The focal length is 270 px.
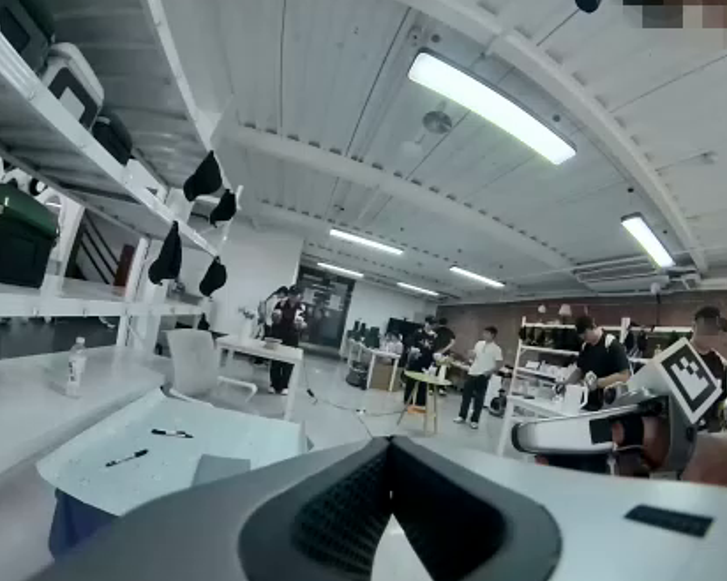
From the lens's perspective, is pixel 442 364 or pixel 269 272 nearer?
pixel 442 364

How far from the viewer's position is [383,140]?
7.674 feet

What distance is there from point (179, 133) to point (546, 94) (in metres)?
2.08

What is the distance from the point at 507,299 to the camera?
473.4 centimetres

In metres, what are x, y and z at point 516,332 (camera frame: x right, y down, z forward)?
(2.886, 0.797, 4.534)

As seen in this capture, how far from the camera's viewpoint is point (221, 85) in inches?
71.13

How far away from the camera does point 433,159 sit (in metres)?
2.43

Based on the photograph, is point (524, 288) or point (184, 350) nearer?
point (184, 350)

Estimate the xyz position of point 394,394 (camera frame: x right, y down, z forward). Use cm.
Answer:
(55.8, 193.6, 469.3)

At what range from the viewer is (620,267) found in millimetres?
2789

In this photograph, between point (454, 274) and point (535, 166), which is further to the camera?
point (454, 274)

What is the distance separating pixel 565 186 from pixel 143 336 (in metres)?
3.86

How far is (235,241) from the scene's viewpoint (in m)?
4.93

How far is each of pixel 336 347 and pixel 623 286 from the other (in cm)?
505.0

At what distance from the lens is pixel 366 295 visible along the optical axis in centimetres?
514.0

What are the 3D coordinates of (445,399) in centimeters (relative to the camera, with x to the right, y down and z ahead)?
(154.5, 208.9, 467.3)

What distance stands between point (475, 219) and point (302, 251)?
3.17m

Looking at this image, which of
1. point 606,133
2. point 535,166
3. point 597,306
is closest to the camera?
point 606,133

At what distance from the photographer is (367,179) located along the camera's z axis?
2.76m

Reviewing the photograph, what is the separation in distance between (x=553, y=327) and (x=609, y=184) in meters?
2.71

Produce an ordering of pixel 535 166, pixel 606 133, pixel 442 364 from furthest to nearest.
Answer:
pixel 442 364 > pixel 535 166 > pixel 606 133

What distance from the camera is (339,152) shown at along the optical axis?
2.71 meters

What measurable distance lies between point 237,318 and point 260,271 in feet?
3.36
